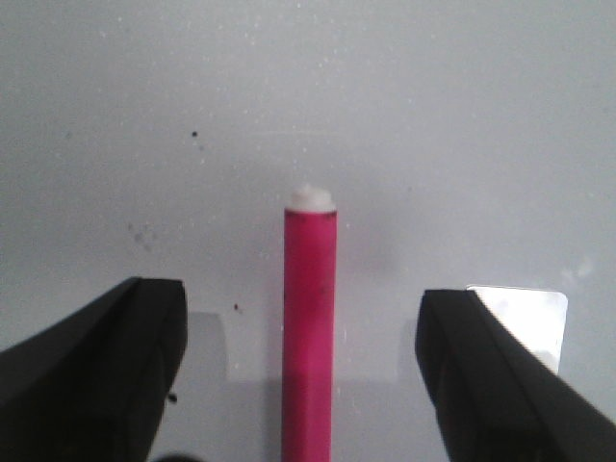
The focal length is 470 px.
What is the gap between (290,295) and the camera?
0.16 meters

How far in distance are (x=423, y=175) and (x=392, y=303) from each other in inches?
1.71

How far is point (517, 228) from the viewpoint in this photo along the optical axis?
0.506ft

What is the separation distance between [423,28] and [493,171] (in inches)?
2.00

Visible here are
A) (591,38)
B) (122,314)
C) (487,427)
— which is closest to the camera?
(487,427)

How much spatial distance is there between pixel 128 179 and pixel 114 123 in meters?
0.02

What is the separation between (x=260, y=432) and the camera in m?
0.16

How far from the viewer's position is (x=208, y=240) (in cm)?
15.6

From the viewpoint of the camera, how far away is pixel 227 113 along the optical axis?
152 millimetres

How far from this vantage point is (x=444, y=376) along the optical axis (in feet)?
0.30

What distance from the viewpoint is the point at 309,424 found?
159 millimetres

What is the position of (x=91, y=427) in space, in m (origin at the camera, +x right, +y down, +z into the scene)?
(-0.031, 0.031, 0.069)

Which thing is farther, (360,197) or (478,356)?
(360,197)

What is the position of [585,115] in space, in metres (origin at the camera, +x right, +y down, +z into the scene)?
(0.088, -0.030, 0.151)

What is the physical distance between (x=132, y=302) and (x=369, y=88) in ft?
0.31

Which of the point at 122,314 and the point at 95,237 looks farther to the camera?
the point at 95,237

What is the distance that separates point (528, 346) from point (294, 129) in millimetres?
107

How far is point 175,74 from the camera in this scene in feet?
0.50

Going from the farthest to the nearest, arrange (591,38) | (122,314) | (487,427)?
(591,38) → (122,314) → (487,427)

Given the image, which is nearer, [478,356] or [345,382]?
[478,356]

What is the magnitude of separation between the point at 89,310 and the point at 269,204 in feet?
0.24

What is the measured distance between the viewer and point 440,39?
0.490 ft

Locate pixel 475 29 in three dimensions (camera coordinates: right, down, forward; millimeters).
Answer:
(52, -57, 149)
